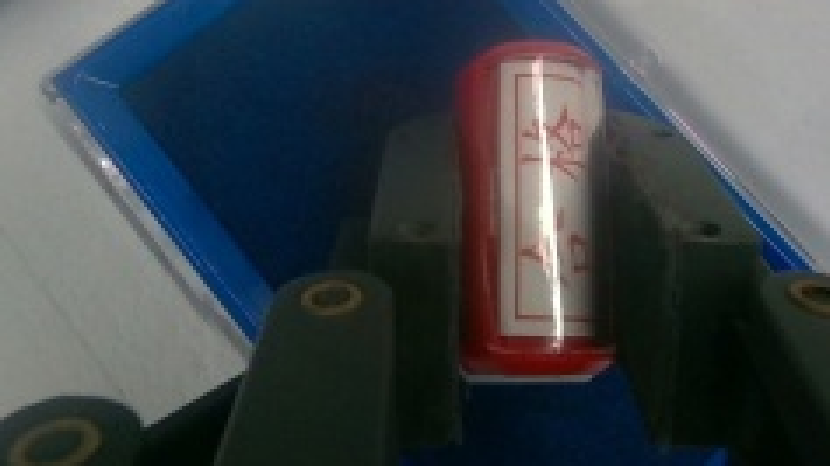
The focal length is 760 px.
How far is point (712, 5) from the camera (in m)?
0.17
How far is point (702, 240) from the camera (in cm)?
7.3
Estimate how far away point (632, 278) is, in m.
0.08
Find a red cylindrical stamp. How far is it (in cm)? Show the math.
Location: (530, 110)
Opposite edges: (532, 43), (537, 376)
Size in the image = sqrt((537 - 532)^2 + (376 - 43)^2) = 333 px
Real size ≈ 4.0 cm
Depth = focal length * real size / size in the image = 760 * 4.0 / 333 = 9.1 cm
